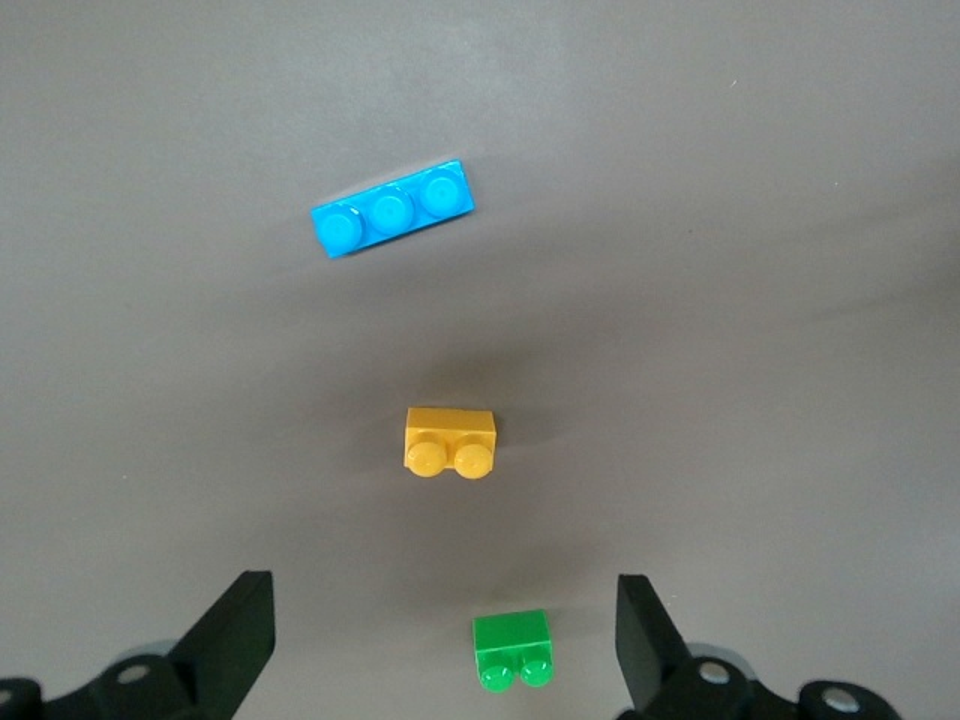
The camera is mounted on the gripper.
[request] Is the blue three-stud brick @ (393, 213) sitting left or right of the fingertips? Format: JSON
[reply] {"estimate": "left"}
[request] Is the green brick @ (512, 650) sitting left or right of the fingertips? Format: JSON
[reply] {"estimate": "right"}
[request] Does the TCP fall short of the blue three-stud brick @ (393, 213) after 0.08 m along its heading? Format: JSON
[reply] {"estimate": true}
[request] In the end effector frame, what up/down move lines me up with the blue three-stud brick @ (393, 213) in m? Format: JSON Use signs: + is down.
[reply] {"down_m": -0.135}
